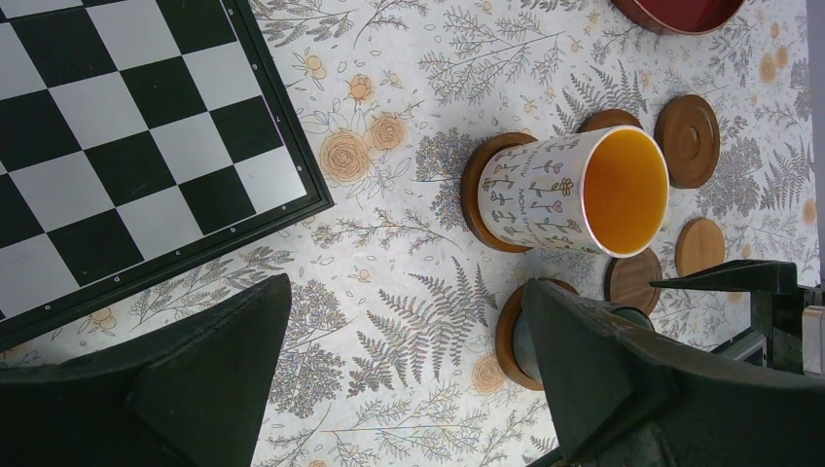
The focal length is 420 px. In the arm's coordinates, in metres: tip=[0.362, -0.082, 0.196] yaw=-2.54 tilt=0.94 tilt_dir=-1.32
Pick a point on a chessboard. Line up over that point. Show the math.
Chessboard: pixel (159, 169)
Going straight down, the gripper lands at: (307, 259)
Gap right in the picture ~ -0.094 m
Gap up in the picture ~ 0.057 m
Picture right, in the arm's axes = (cos(yaw), sin(yaw)) = (cos(-2.54), sin(-2.54)) = (-0.824, -0.566)
Picture up, in the arm's axes = (-sin(yaw), cos(yaw)) = (0.566, -0.824)
Move = gap right * picture right + gap up * picture up = -0.094 * (-0.824, -0.566) + 0.057 * (0.566, -0.824) = (0.110, 0.006) m
Target = tip + move = (0.362, -0.082) + (0.110, 0.006) = (0.472, -0.076) m
Distance to move = sqrt(0.110**2 + 0.006**2) = 0.110 m
Lined up before the move (within 0.02 m)? 0.110 >= 0.02, so no
